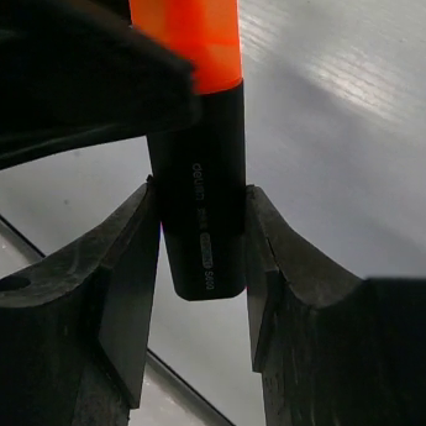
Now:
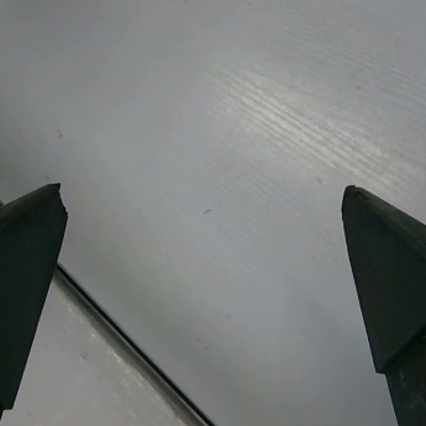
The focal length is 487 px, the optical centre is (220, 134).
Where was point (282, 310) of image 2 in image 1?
hidden
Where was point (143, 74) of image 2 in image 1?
hidden
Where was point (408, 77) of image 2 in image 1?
out of view
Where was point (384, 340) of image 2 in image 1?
on the gripper
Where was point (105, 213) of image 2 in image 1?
hidden
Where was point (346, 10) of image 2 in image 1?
out of view
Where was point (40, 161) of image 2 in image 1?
[55, 182]
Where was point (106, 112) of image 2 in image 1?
hidden
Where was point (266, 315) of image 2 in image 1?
hidden
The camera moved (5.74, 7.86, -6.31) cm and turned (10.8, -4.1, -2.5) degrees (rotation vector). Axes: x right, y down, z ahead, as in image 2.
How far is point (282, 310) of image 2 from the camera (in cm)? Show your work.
Same point in image 1: hidden, so can't triangulate
Depth by eye ≈ 31.2 cm
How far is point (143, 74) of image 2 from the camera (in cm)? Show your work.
Same point in image 1: hidden, so can't triangulate
Depth by eye ≈ 40.3 cm
